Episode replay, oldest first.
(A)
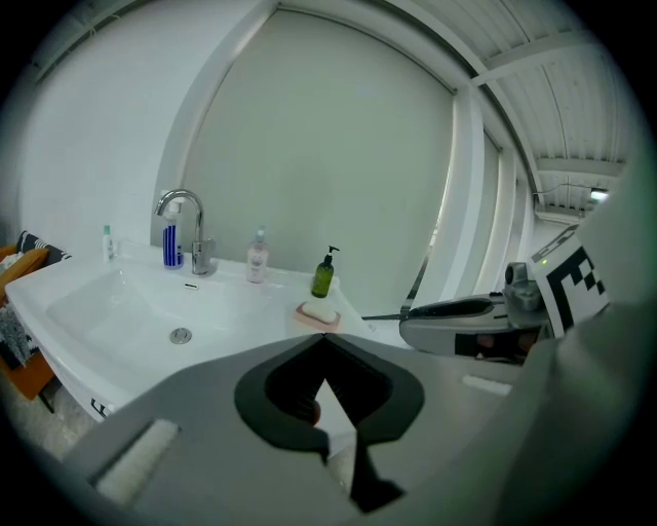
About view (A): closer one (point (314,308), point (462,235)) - Point (314,308)
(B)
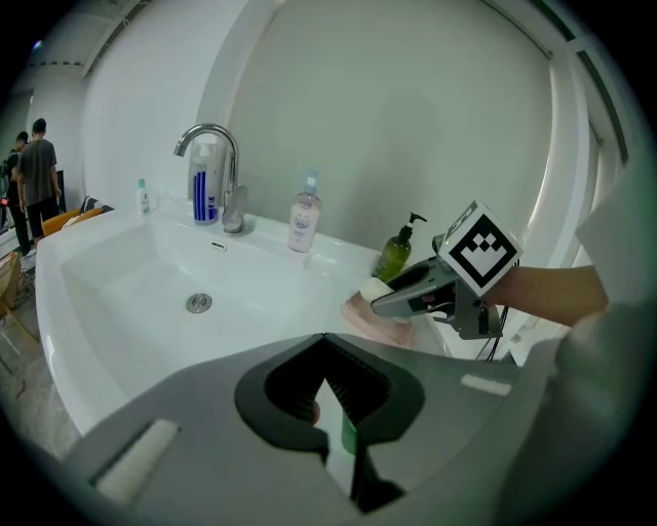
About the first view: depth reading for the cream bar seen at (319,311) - 40.7 cm
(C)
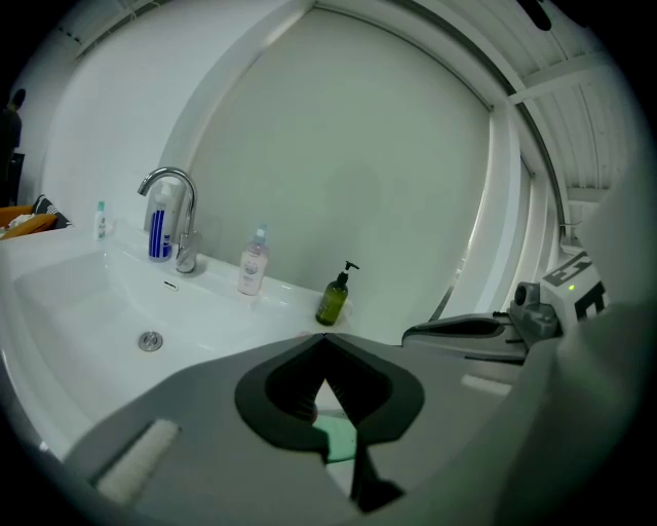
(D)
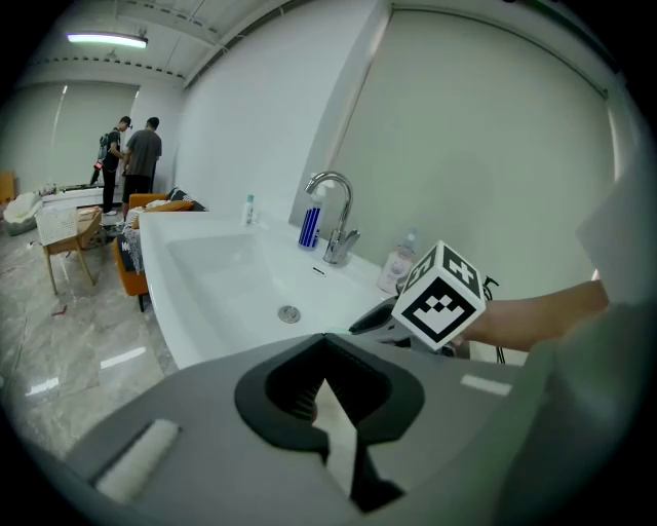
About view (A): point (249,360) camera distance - 6.3 cm
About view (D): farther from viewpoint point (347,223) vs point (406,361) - Point (347,223)
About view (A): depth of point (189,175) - 51.4 cm
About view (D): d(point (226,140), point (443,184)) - 131.5 cm
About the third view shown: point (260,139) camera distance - 49.4 cm
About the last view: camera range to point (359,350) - 7.9 cm
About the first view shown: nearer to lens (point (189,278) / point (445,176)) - Point (189,278)
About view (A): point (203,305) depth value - 39.8 cm
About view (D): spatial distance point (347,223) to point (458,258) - 58.7 cm
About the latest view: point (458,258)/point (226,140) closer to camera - Point (458,258)
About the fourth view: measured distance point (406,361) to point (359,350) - 2.5 cm
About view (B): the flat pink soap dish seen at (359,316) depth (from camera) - 23.4 cm
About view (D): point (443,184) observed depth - 47.9 cm
